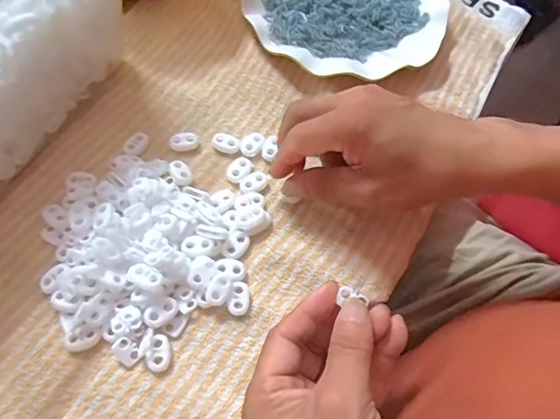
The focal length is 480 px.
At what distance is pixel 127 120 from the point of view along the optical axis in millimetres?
381

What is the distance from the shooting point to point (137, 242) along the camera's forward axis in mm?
309

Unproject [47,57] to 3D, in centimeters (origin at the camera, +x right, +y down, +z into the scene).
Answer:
(-15.3, -10.0, 30.5)

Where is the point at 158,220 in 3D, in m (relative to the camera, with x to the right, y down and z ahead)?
(-0.082, 0.007, 0.319)

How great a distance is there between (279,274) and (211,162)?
0.10 m

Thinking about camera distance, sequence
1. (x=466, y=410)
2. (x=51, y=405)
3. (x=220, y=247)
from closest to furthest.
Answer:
(x=466, y=410)
(x=51, y=405)
(x=220, y=247)

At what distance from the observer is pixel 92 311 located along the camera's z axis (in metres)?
0.30

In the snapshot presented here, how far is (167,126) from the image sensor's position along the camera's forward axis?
1.252 feet

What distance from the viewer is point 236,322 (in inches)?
12.42

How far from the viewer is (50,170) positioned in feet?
1.19

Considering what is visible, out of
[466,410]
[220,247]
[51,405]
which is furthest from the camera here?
[220,247]

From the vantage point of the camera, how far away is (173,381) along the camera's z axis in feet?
0.97

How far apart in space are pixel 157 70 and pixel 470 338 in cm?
31.4

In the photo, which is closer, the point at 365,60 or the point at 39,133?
the point at 39,133

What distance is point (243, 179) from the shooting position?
36.0 cm

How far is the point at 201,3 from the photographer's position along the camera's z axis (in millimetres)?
443

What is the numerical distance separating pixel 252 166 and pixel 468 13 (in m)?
0.27

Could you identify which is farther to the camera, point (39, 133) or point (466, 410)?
point (39, 133)

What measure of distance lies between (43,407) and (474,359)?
0.25m

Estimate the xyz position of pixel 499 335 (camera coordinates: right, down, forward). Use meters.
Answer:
(0.129, 0.074, 0.289)

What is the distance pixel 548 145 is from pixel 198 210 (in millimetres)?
230

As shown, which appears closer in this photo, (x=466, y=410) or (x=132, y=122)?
(x=466, y=410)
